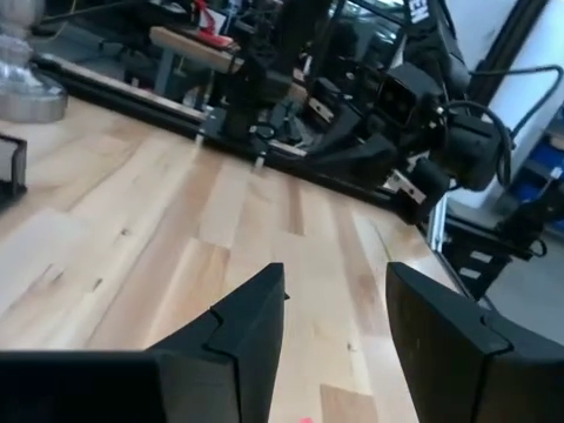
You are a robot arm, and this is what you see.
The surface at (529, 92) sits 3.376 m from the camera.
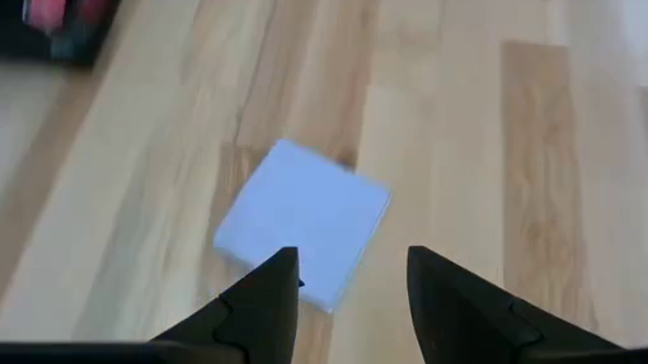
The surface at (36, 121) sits 0.258 m from the camera.
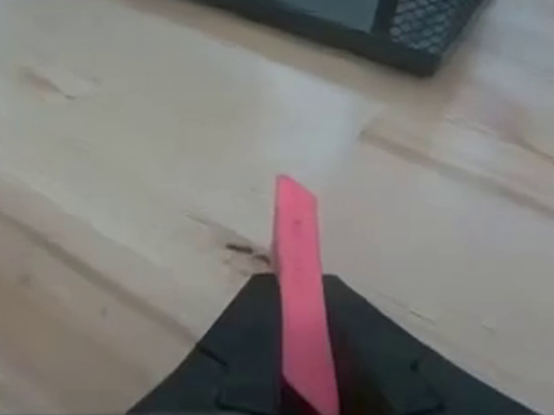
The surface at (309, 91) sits 0.151 m from the camera.
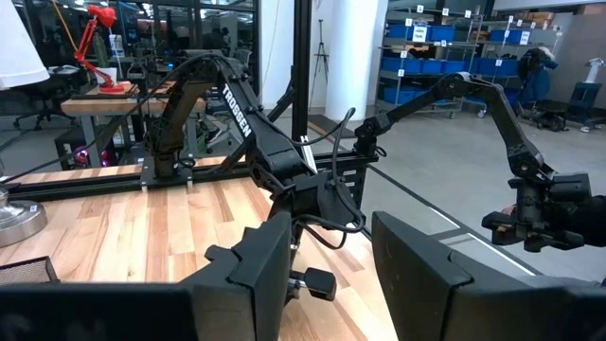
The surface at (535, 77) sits 4.396 m from the camera.
